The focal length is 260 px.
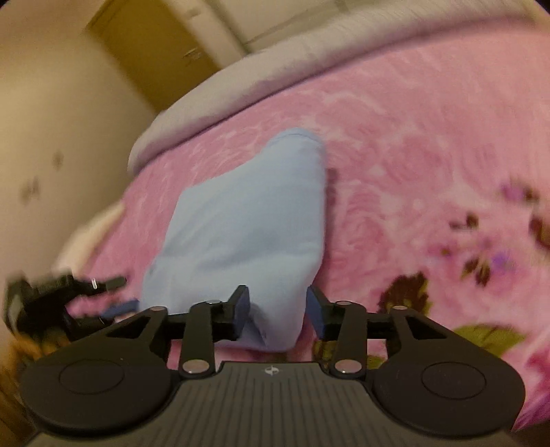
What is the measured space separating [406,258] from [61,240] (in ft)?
6.242

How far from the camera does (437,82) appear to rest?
356 millimetres

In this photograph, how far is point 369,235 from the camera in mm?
223

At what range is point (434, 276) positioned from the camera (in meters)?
0.160

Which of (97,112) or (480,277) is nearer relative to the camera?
(480,277)

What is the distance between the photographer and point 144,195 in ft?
2.722

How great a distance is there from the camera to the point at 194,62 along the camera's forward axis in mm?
1898

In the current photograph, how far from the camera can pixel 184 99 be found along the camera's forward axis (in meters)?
1.088

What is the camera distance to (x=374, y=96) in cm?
43.8

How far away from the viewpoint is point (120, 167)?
1.876 m

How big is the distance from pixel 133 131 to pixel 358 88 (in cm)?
228.3

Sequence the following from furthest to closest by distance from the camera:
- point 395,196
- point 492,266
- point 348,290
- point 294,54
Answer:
1. point 294,54
2. point 395,196
3. point 348,290
4. point 492,266

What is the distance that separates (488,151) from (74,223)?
2.046m

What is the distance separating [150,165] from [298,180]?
1.053 m

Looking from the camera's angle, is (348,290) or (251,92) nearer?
(348,290)

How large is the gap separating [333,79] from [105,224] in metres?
0.835

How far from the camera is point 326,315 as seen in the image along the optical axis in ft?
0.307

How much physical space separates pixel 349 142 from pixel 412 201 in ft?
0.590

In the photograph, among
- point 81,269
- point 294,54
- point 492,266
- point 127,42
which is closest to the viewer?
point 492,266

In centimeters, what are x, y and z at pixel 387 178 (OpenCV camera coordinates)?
(12.6, -5.9, 26.1)

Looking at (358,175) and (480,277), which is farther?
(358,175)

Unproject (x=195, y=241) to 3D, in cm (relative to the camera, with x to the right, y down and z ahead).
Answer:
(-7.9, 1.1, 24.7)

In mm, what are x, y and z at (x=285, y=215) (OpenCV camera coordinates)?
(10, -14, 233)
